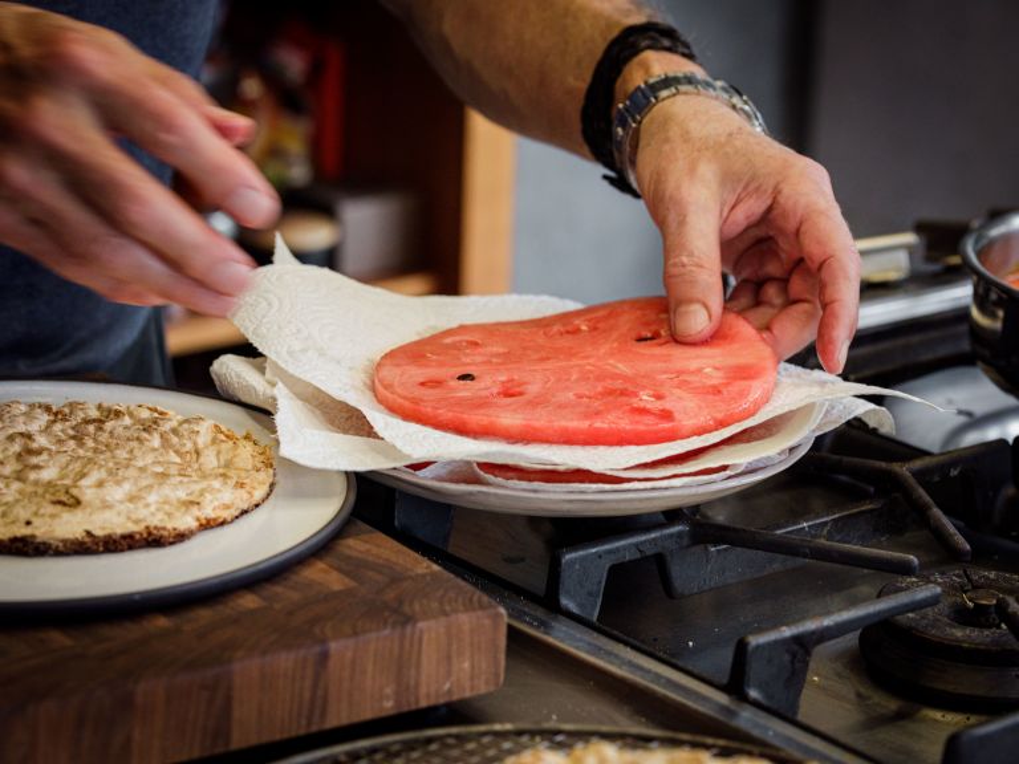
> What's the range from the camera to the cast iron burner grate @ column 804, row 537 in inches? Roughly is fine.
Approximately 37 inches
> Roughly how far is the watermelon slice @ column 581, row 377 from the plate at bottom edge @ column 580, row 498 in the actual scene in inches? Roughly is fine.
Approximately 5 inches
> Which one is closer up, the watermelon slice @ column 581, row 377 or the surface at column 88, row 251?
The surface at column 88, row 251
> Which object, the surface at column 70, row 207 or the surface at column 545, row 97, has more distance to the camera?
The surface at column 545, row 97
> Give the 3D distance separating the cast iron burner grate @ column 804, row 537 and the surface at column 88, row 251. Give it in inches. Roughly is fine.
Approximately 13 inches
